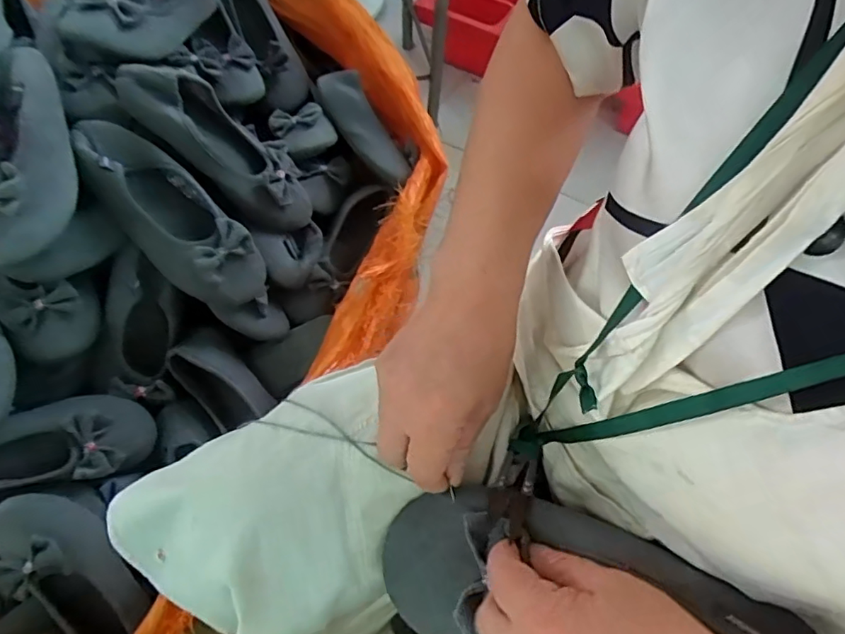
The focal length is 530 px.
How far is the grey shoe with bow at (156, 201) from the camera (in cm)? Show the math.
Opposite edges: (75, 123), (255, 299)
Physical size across the line of sight ≈ 28.0 cm
Apparent size = √((255 - 75)² + (299 - 123)²) = 252 px
Depth = focal length × physical size / apparent size = 530 × 28.0 / 252 = 58.9 cm
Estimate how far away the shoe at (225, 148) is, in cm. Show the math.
Opposite edges: (126, 64), (307, 224)
Physical size across the line of sight ≈ 28.6 cm
Apparent size = √((307 - 126)² + (224 - 64)²) = 242 px
Depth = focal length × physical size / apparent size = 530 × 28.6 / 242 = 62.6 cm
